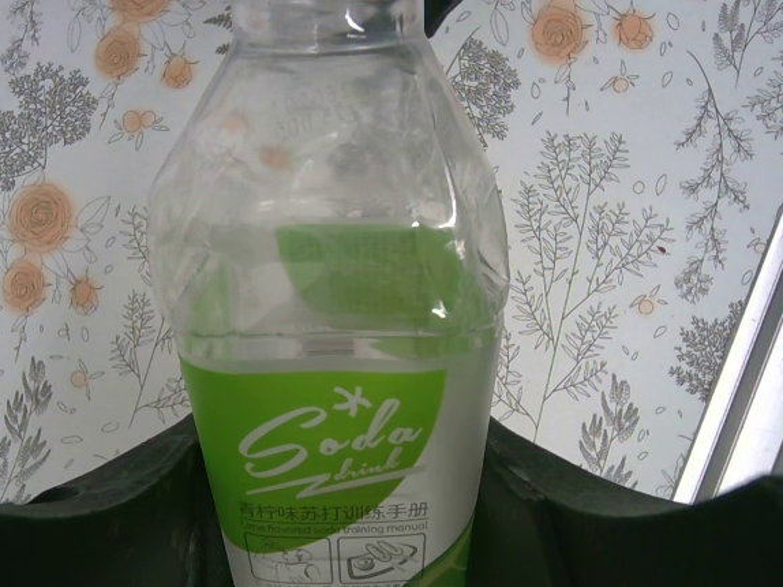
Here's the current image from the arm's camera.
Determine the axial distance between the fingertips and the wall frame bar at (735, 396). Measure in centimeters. 6.8 cm.
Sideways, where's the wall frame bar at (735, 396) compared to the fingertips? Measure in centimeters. Close to 19.9 cm to the right.
